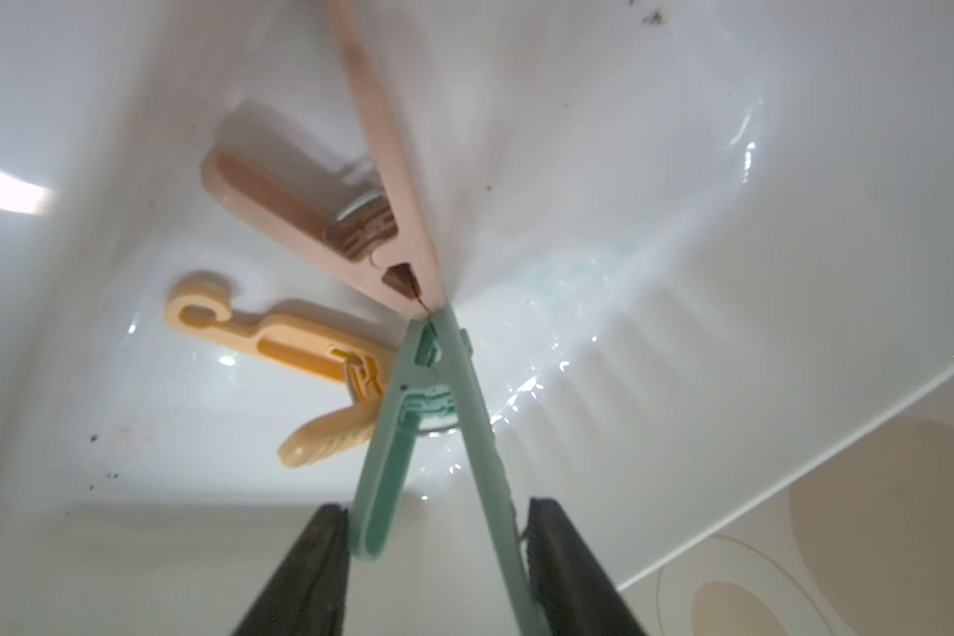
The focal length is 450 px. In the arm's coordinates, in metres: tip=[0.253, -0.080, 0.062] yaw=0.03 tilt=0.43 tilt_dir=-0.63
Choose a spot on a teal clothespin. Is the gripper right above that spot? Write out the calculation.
Teal clothespin: at (432, 383)
Where the gripper would land: (409, 428)
Gap right in the image ≈ 0.006 m
Gap up in the image ≈ 0.013 m
Image right, in the arm's axes = (cos(yaw), sin(yaw)) = (cos(0.03), sin(0.03)) = (1.000, 0.030)
Image up, in the arm's axes = (-sin(yaw), cos(yaw)) = (-0.030, 1.000)
Move = gap right × image right + gap up × image up = 0.006 × (1.000, 0.030) + 0.013 × (-0.030, 1.000) = (0.006, 0.013) m
New position = tip + move = (0.253, -0.080) + (0.006, 0.013) = (0.259, -0.067) m
Length of the move = √(0.006² + 0.013²) = 0.014 m
Lined up (within 0.02 m)? 0.014 < 0.02, so yes
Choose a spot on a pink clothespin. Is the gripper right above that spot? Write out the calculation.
Pink clothespin: at (368, 245)
Where the gripper would land: (409, 428)
Gap right in the image ≈ -0.003 m
Gap up in the image ≈ 0.042 m
Image right, in the arm's axes = (cos(yaw), sin(yaw)) = (cos(0.03), sin(0.03)) = (1.000, 0.030)
Image up, in the arm's axes = (-sin(yaw), cos(yaw)) = (-0.030, 1.000)
Move = gap right × image right + gap up × image up = -0.003 × (1.000, 0.030) + 0.042 × (-0.030, 1.000) = (-0.004, 0.042) m
New position = tip + move = (0.253, -0.080) + (-0.004, 0.042) = (0.249, -0.038) m
Length of the move = √((-0.004)² + 0.042²) = 0.042 m
Lined up (within 0.02 m)? 0.042 ≥ 0.02, so no
